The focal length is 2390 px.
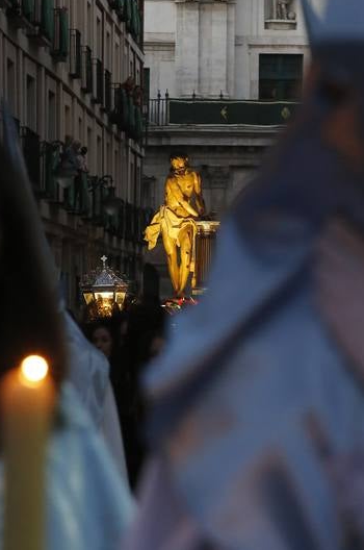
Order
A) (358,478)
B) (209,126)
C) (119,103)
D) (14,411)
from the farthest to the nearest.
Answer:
1. (209,126)
2. (119,103)
3. (358,478)
4. (14,411)

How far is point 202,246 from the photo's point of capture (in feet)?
111

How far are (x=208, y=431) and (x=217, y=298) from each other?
174 millimetres

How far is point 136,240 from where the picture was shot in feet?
201

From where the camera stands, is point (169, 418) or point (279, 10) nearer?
point (169, 418)

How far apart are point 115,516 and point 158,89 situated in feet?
242

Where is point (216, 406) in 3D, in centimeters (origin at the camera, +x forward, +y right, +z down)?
(296, 4, 16)

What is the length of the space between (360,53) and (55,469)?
1349 mm

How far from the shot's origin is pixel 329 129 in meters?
2.97

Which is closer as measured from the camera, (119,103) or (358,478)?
(358,478)

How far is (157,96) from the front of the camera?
75.4 metres

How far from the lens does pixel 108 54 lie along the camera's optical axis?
176 feet

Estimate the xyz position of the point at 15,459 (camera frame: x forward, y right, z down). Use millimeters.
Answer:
(2126, -148, 164)

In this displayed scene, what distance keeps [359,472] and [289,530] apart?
112mm

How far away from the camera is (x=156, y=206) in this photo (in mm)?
74791

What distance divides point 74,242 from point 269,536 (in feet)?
142

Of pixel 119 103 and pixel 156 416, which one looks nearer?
pixel 156 416

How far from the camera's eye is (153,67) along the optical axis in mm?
78567

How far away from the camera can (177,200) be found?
33830 millimetres

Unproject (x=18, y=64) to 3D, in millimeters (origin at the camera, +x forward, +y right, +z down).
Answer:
(36925, -2536, -3260)

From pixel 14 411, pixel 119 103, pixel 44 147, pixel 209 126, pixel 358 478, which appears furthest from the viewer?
pixel 209 126

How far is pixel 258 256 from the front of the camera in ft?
9.94

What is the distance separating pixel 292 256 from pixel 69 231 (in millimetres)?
41776
